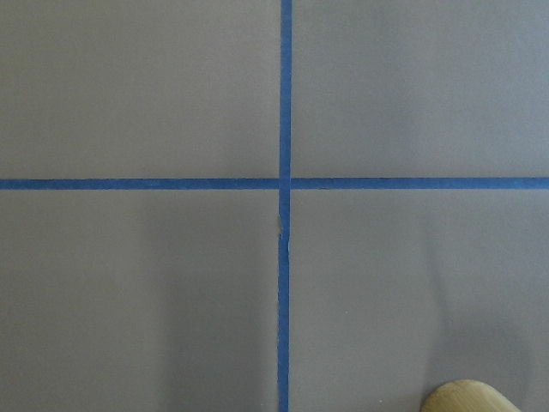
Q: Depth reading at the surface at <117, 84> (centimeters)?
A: The depth is 37.0 cm.
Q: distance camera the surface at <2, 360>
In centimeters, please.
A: Roughly 36.8 cm from the viewpoint.
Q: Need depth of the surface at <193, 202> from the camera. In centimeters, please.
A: The camera is 36.2 cm from the surface at <193, 202>.
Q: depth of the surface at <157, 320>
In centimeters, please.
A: Around 36.0 cm.
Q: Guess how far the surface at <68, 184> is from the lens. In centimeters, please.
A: 37.0 cm, roughly.
